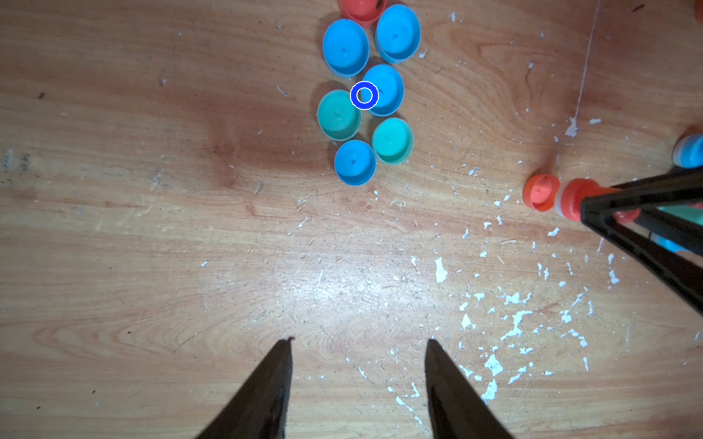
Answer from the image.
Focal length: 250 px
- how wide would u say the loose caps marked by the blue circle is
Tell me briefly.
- 3cm
